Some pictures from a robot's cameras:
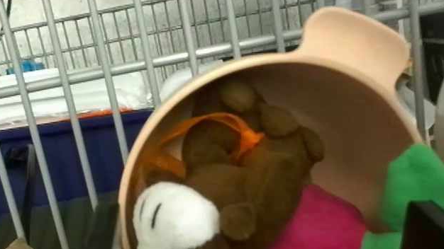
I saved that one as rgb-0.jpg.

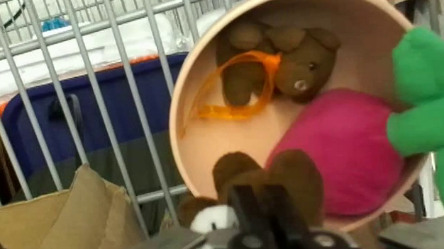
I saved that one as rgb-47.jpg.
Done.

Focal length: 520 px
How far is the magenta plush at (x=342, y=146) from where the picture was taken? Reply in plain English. Looks like 23.8 cm.
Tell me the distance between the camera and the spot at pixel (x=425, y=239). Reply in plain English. The depth is 13.0 cm.
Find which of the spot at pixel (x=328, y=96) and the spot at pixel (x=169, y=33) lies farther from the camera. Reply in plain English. My answer is the spot at pixel (x=169, y=33).
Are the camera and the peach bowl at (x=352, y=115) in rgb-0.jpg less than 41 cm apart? yes
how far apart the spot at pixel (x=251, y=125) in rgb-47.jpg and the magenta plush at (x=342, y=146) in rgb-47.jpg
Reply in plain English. About 5.5 cm.
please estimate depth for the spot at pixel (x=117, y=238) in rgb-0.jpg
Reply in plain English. About 13.6 cm from the camera.
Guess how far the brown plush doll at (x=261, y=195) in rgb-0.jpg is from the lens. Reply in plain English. The brown plush doll at (x=261, y=195) in rgb-0.jpg sits about 17.9 cm away.
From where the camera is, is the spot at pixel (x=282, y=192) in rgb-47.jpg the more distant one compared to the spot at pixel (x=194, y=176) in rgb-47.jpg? no
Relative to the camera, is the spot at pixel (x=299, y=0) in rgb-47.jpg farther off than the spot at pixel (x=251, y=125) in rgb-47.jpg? no
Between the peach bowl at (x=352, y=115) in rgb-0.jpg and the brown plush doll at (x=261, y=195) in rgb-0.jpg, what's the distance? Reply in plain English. Somewhere around 5.3 cm.
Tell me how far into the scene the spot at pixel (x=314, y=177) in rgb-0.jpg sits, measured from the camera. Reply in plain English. I'd estimate 22.7 cm.
